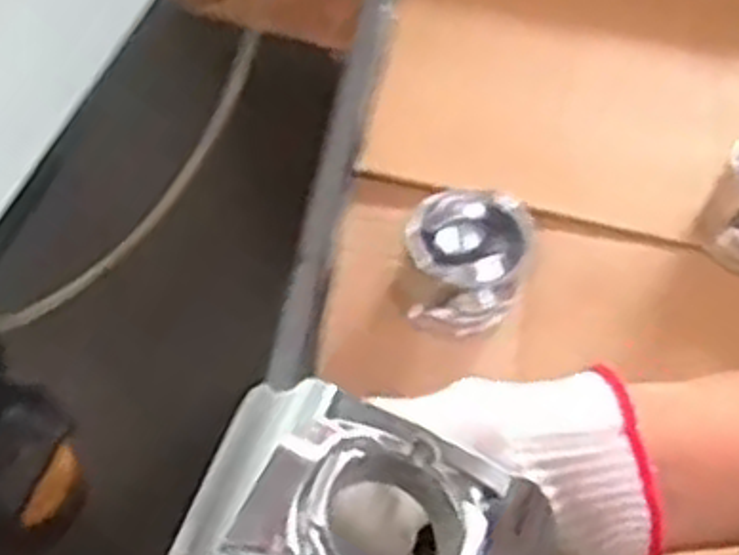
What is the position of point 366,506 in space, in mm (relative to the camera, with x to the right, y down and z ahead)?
(-1, 64, 327)

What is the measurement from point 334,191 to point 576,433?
1.922ft

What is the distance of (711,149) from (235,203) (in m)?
0.63

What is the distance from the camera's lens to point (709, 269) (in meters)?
1.01

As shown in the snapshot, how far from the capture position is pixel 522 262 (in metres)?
0.96

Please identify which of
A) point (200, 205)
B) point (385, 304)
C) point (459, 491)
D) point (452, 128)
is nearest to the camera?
point (459, 491)

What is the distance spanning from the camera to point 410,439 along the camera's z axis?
0.29 meters

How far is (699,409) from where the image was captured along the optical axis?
0.37 metres

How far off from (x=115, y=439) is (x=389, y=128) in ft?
1.78

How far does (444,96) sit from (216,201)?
0.47 meters

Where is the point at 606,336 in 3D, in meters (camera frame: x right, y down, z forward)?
(0.194, 0.048, 0.969)

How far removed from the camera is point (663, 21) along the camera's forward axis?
125.4cm

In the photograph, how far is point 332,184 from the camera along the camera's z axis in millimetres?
932

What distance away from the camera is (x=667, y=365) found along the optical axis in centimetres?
96.5

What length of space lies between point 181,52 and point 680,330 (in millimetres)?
938

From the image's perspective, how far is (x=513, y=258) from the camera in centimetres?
94.4

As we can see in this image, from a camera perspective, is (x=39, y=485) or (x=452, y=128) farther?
(x=39, y=485)

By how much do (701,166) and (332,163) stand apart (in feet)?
1.24

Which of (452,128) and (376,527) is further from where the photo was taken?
(452,128)

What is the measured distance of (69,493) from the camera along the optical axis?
1.37 m

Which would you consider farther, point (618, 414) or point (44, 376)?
point (44, 376)

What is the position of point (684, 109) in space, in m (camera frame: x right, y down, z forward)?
(0.292, -0.155, 1.103)

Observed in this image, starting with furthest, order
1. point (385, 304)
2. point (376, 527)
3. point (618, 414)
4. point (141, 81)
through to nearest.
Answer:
point (141, 81) > point (385, 304) > point (618, 414) > point (376, 527)
